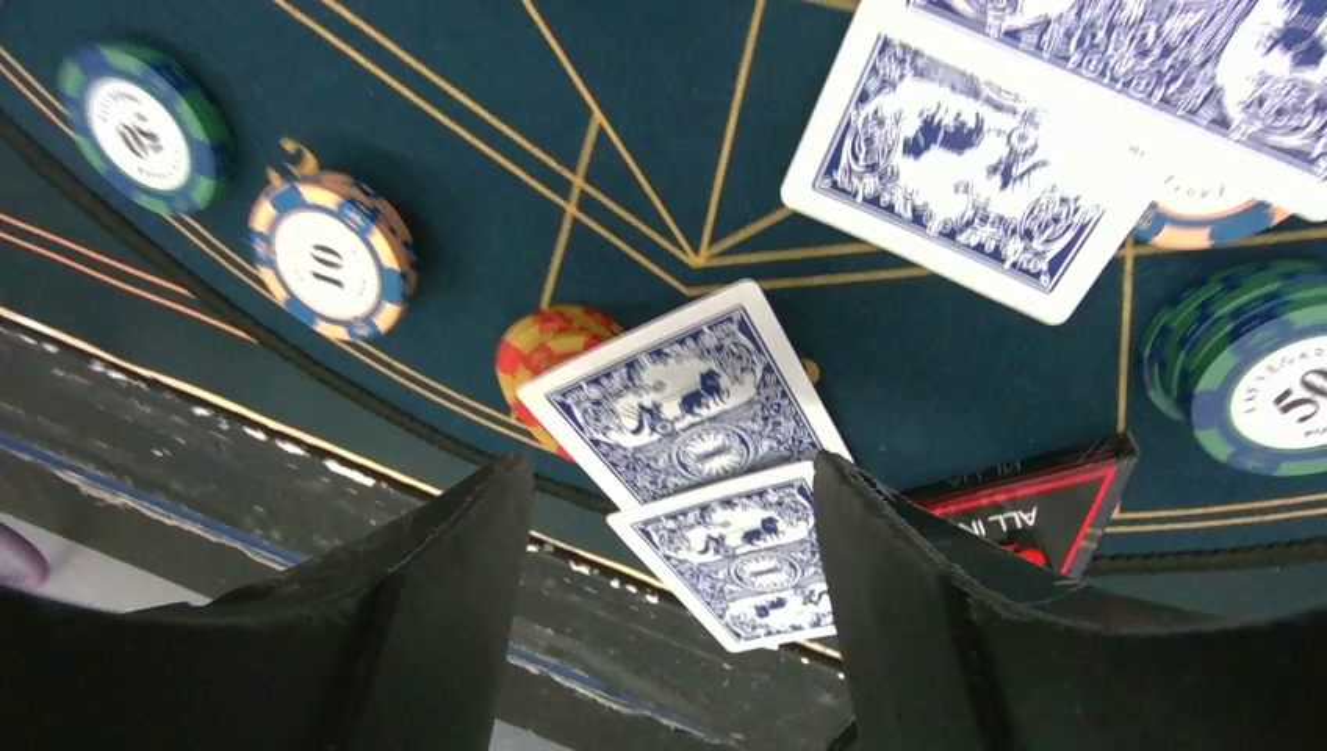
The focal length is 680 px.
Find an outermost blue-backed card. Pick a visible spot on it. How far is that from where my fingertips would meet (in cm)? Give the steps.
Where the fingertips would meet: pixel (667, 505), depth: about 14.8 cm
Outermost blue-backed card: pixel (938, 168), depth: about 13.3 cm
Forward = object depth - fingertip depth = 13.3 - 14.8 = -1.5 cm
Right of the fingertips: about 5.4 cm
Down from the fingertips: about -6.9 cm
Straight-line distance = sqrt(forward^2 + right^2 + down^2) = sqrt((-1.5)^2 + 5.4^2 + (-6.9)^2) = 8.9 cm
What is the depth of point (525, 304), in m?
0.18
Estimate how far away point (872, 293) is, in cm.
15.9
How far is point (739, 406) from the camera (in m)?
0.17
